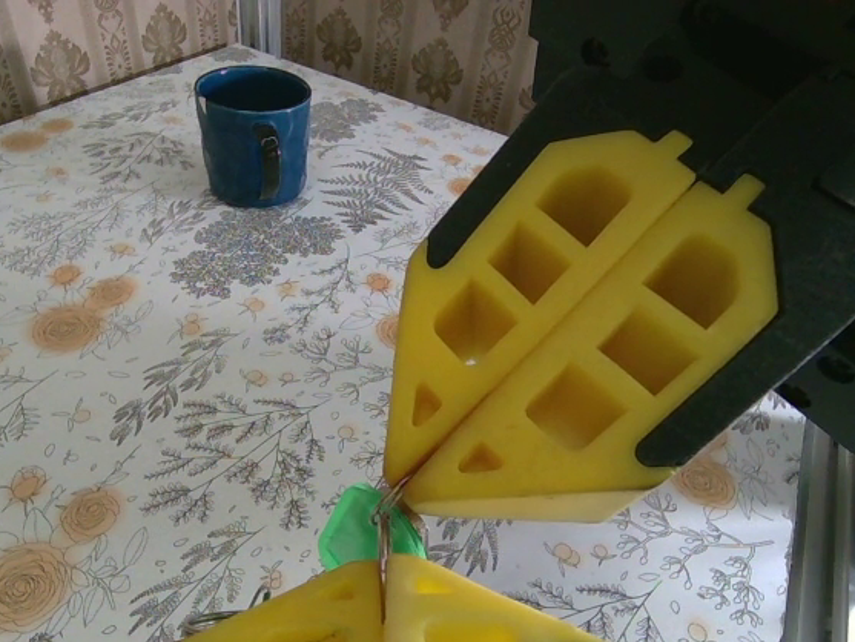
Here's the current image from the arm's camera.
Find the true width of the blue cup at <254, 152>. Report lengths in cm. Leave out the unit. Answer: 8.1
